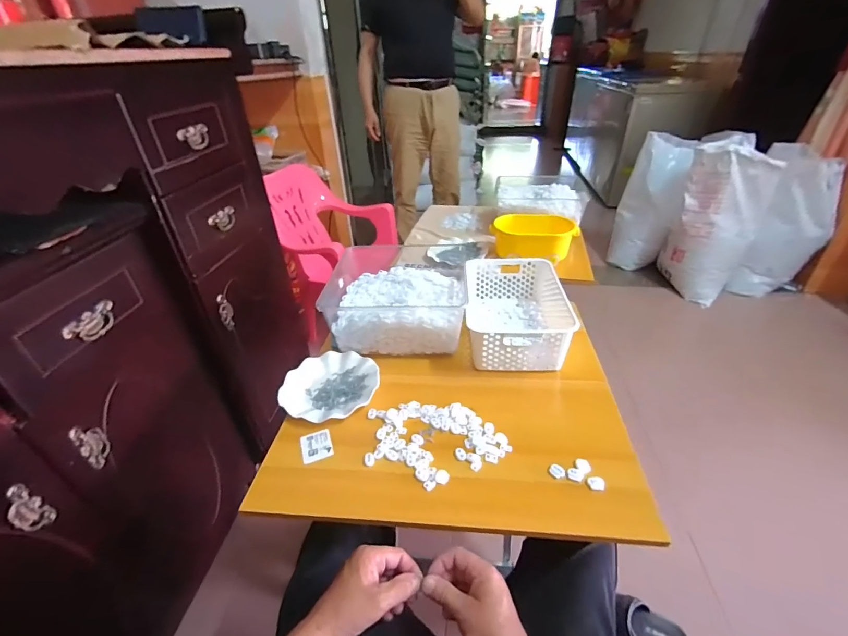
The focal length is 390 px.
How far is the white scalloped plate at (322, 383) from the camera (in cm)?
76.6
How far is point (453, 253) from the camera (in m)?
1.231
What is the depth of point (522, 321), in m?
0.809
